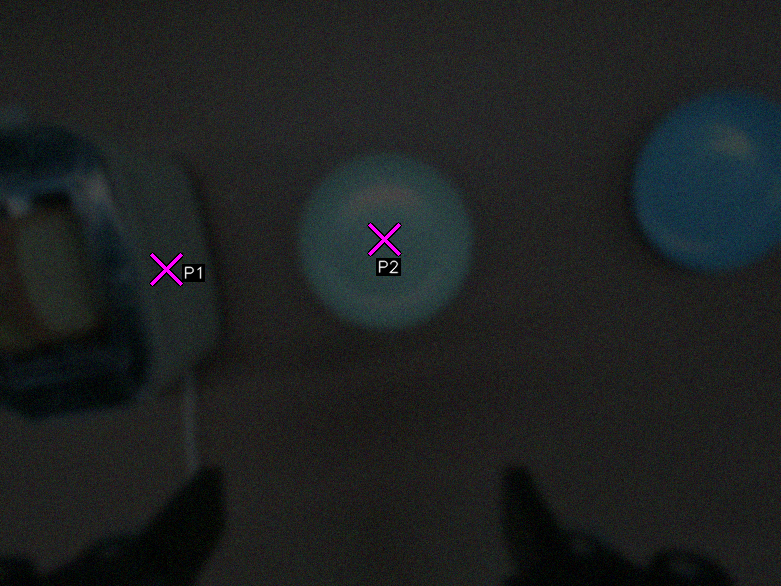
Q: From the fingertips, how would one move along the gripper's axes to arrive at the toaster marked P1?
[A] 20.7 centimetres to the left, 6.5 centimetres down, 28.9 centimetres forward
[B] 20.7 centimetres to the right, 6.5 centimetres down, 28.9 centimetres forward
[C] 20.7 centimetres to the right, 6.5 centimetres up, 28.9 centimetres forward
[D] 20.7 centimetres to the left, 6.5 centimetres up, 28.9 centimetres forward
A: [D]
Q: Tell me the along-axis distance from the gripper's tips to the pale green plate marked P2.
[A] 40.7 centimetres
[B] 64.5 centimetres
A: [A]
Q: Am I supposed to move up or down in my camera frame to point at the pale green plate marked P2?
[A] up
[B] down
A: [A]
